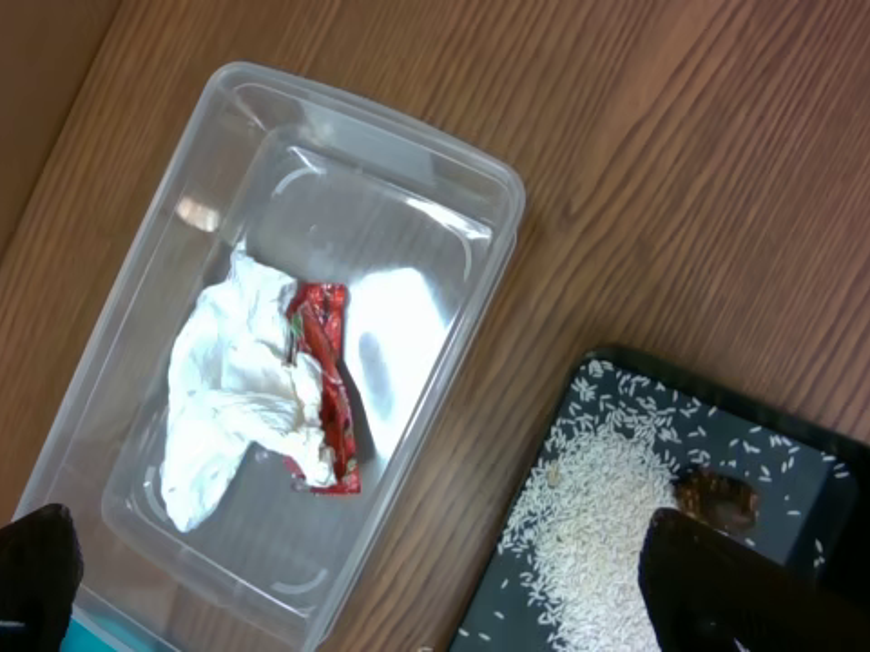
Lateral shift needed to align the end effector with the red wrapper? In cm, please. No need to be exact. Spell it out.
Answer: Left: three centimetres.
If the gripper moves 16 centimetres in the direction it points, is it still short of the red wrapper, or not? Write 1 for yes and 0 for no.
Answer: 1
